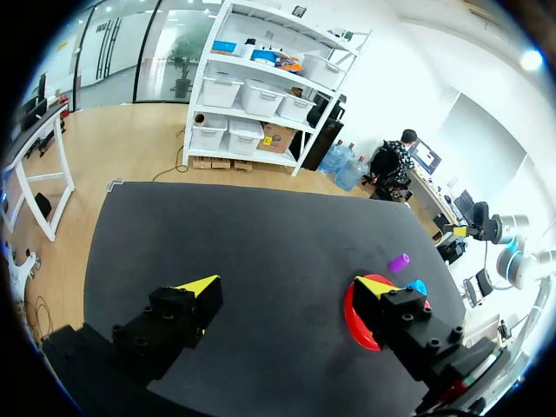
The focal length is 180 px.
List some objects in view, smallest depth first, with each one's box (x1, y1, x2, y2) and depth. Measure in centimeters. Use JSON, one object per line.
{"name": "white metal shelf", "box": [207, 54, 334, 96], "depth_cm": 88.4}
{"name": "white plastic storage bin", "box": [202, 72, 244, 108], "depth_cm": 99.8}
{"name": "white plastic storage bin", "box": [301, 54, 346, 89], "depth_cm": 108.0}
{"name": "white plastic storage bin", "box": [242, 79, 286, 116], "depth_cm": 112.5}
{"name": "white metal shelf", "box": [194, 99, 314, 133], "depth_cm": 116.4}
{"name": "white plastic storage bin", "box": [191, 115, 228, 150], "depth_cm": 127.9}
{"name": "white plastic storage bin", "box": [277, 93, 315, 122], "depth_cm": 133.0}
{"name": "white plastic storage bin", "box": [228, 118, 264, 156], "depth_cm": 134.6}
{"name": "cardboard box", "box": [193, 156, 212, 169], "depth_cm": 141.0}
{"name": "cardboard box", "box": [212, 158, 230, 169], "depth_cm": 147.6}
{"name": "cardboard box", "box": [234, 160, 253, 171], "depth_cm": 158.1}
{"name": "cardboard box", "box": [257, 123, 297, 154], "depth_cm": 163.3}
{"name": "white metal shelf", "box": [189, 133, 297, 168], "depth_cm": 163.5}
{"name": "large blue water bottle", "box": [334, 156, 368, 191], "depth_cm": 186.7}
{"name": "large blue water bottle", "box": [318, 140, 343, 174], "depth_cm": 194.3}
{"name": "large blue water bottle", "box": [334, 142, 355, 173], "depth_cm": 198.4}
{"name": "computer monitor", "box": [408, 139, 441, 175], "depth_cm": 211.0}

